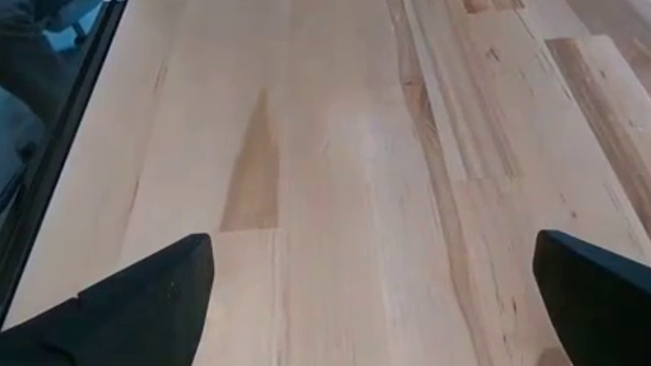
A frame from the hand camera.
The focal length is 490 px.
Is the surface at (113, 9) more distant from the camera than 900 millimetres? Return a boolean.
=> false
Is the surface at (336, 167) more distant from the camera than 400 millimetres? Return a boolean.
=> false
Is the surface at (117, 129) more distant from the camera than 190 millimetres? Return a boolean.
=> true
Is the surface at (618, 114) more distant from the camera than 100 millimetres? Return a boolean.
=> true
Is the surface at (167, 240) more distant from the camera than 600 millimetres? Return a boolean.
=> false
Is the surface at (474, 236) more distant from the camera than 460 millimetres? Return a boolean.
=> false
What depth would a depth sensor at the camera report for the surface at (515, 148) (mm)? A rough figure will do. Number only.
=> 275
